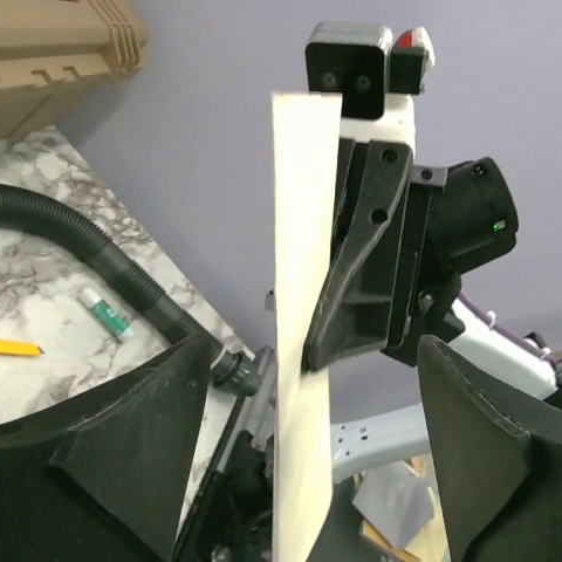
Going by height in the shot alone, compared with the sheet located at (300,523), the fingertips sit higher.
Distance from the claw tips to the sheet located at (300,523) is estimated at 0.09m.
